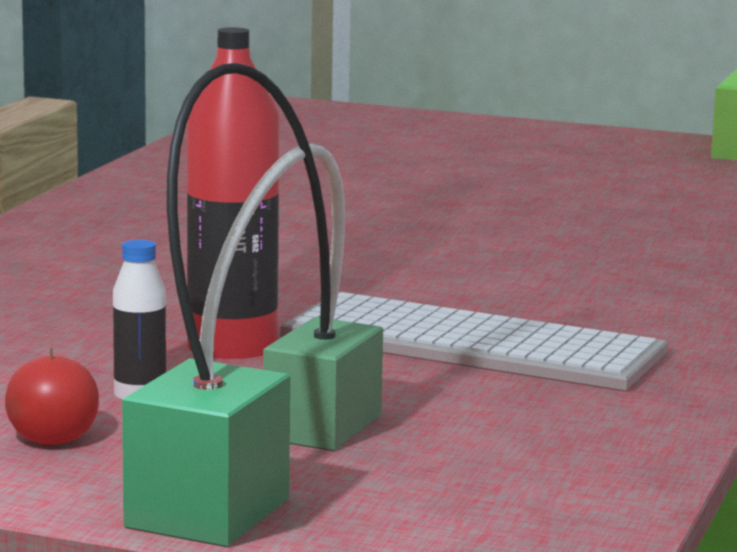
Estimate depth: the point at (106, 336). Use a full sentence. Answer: The camera sees the point at (106, 336) at a depth of 2.20 meters.
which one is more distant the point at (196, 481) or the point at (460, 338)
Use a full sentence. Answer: Of the point at (196, 481) and the point at (460, 338), the one sitting further away is the point at (460, 338).
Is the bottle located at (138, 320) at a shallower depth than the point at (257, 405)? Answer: no
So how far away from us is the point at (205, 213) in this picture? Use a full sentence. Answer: The point at (205, 213) sits 2.10 meters from the camera.
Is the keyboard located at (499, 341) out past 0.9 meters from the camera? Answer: yes
